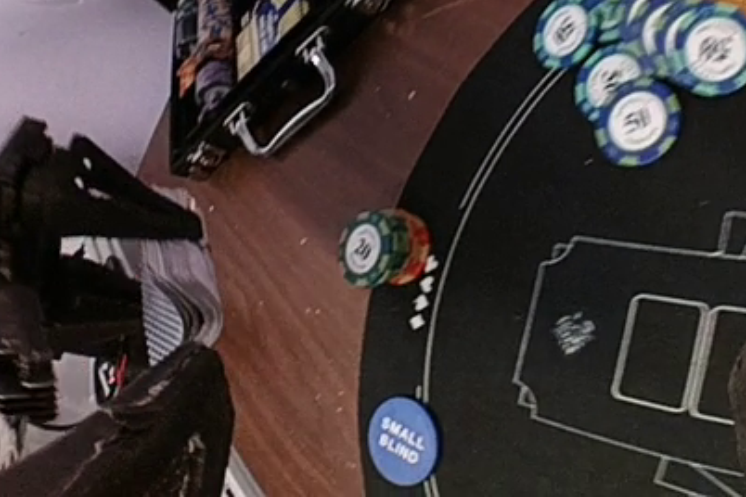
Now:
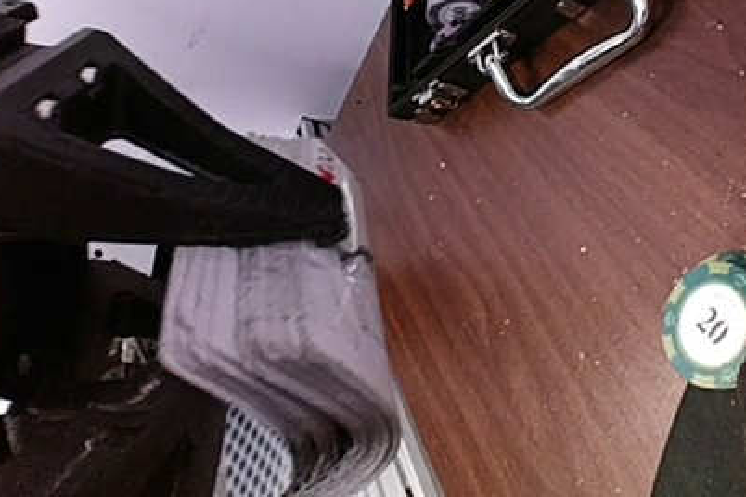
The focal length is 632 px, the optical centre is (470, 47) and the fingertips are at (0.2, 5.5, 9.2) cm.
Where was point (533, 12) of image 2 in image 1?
[266, 89]
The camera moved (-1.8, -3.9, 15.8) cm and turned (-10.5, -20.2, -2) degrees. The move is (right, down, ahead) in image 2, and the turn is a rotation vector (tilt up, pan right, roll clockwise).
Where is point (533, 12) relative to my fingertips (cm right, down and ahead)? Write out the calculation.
In image 1: (266, 89)
Lens distortion: too large to triangulate
Depth by eye ≈ 32.4 cm
Right of the camera = (x − centre x) × depth / focal length = (533 − 470) × 32.4 / 632 = 3.2 cm
Down from the camera = (y − centre y) × depth / focal length = (12 − 47) × 32.4 / 632 = -1.8 cm
From the fingertips = (right, down, depth) − fingertips = (3.2, -1.8, 32.4) − (0.2, 5.5, 9.2) = (3.0, -7.3, 23.2) cm
Is that point where the fingertips would close? no
